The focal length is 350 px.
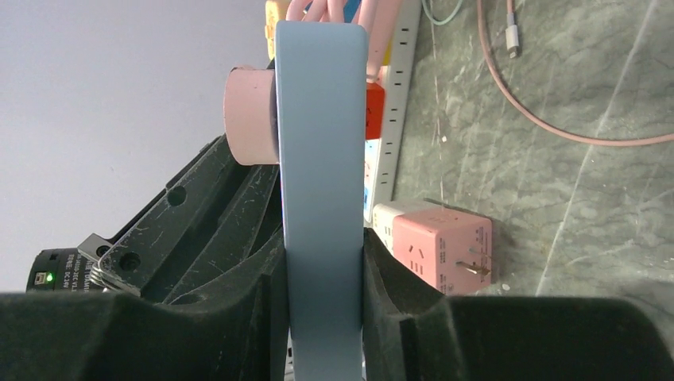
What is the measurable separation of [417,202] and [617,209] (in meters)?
0.192

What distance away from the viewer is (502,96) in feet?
0.834

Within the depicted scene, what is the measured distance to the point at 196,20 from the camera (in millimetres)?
744

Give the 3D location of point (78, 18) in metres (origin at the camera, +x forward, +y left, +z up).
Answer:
(0.682, 0.530, 0.341)

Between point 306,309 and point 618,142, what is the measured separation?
0.182 m

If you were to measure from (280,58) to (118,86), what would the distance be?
780 millimetres

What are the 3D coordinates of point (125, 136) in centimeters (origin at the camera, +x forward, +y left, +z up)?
(72.2, 46.0, 11.2)

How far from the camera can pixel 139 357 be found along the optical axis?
36mm

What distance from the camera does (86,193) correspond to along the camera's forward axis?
0.709 metres

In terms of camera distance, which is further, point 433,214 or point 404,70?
point 404,70

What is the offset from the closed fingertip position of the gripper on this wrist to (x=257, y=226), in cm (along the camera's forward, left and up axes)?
(1.0, 3.4, 0.1)

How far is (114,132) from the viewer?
2.347ft

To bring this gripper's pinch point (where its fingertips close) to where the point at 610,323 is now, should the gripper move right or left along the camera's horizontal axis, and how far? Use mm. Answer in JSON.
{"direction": "right", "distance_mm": 30}

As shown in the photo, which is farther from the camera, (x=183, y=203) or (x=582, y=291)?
(x=582, y=291)

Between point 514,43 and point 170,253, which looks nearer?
point 170,253

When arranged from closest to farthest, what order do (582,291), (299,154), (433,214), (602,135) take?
(299,154) → (602,135) → (582,291) → (433,214)

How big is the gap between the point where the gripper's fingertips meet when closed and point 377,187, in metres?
0.299

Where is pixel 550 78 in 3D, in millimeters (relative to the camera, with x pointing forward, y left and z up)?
(214, -130, 69)

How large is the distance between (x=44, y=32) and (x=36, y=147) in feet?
0.734

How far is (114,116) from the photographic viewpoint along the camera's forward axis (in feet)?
2.339

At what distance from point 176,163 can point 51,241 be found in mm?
289

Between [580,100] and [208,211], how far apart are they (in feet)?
0.695

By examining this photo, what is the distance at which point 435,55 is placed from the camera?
33.0 centimetres

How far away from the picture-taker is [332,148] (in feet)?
0.348

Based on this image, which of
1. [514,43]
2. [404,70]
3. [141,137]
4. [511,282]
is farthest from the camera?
[141,137]

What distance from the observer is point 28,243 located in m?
0.687

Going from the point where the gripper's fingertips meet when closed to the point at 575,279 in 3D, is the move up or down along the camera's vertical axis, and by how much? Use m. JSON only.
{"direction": "down", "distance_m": 0.038}
